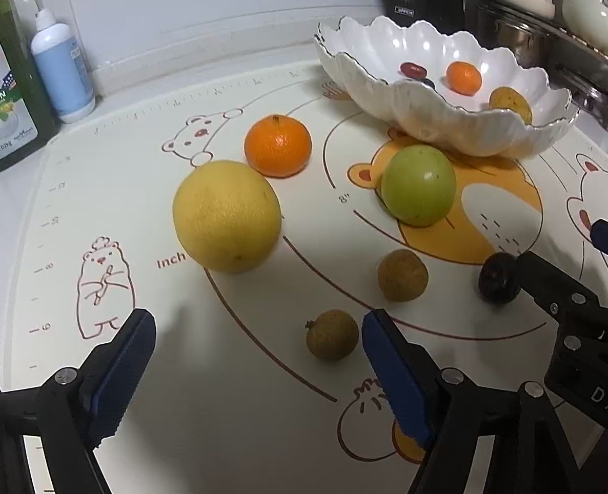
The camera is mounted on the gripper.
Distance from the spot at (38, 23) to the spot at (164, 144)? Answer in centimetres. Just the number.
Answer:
24.8
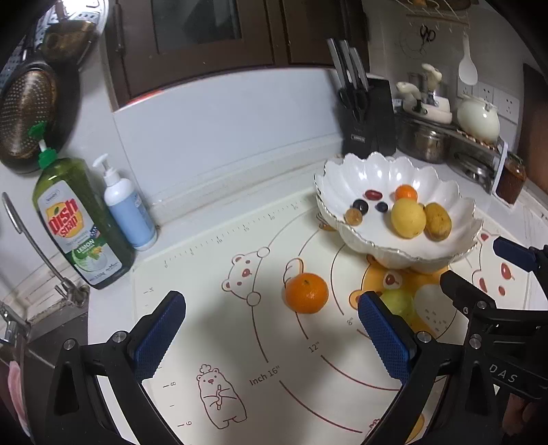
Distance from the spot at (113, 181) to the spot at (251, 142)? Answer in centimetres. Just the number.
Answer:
28.6
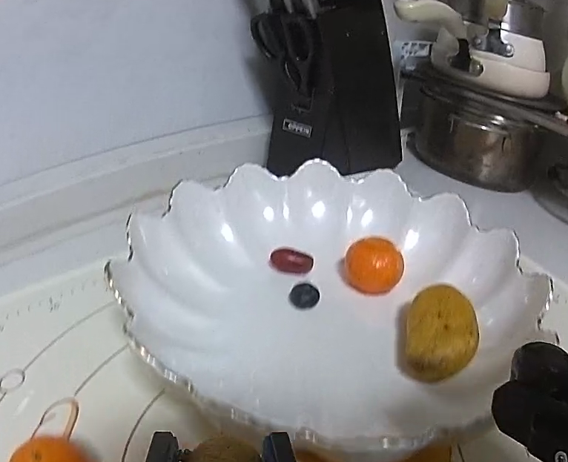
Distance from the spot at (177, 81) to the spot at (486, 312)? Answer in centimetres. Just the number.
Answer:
38.3
